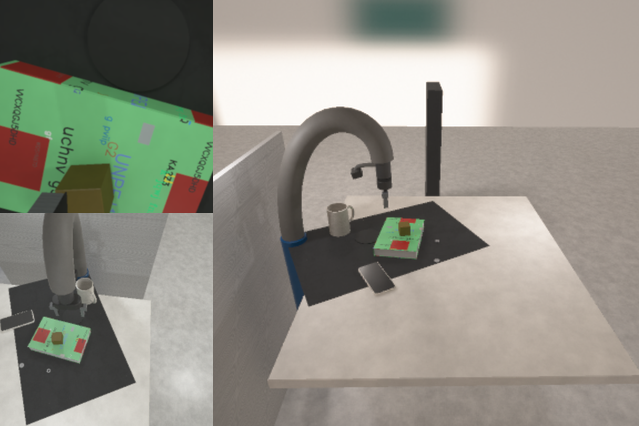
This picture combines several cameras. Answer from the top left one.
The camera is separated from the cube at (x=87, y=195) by twenty-one centimetres.
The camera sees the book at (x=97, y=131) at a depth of twenty-three centimetres.
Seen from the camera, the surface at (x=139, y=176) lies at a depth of twenty-four centimetres.
